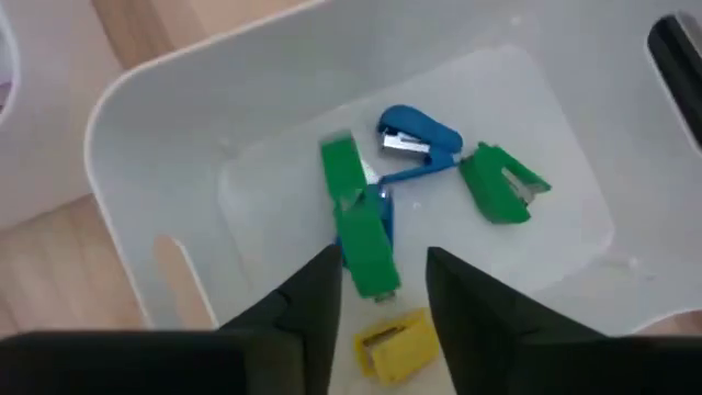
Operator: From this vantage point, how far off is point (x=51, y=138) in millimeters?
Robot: Around 168 mm.
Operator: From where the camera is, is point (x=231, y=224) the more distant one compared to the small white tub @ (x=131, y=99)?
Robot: Yes.
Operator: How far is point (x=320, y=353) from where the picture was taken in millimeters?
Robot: Around 73 mm.
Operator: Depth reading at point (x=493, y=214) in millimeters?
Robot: Around 168 mm.
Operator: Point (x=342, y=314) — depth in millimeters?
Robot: Around 171 mm.
